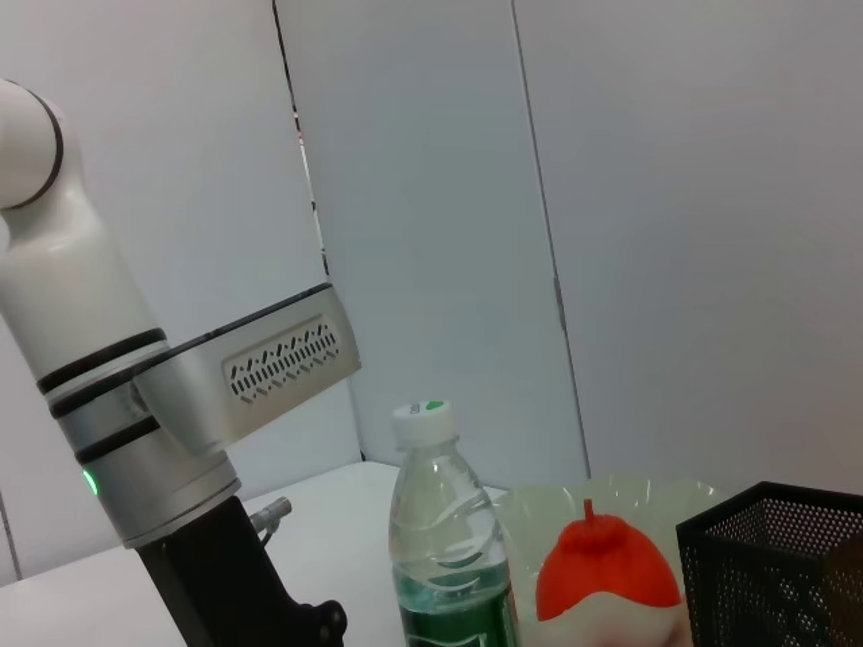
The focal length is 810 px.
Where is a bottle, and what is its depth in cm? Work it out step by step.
Position in the image: (451, 569)
Opposite edges: (389, 537), (494, 520)
Size in pixels = √((494 - 389)² + (537 - 520)²) = 106 px
True size ≈ 5.4 cm
Distance from the camera = focal length × true size / size in pixels = 810 × 5.4 / 106 = 41.3 cm
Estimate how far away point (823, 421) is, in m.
0.540
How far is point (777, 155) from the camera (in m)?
0.523
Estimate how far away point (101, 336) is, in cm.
36.5
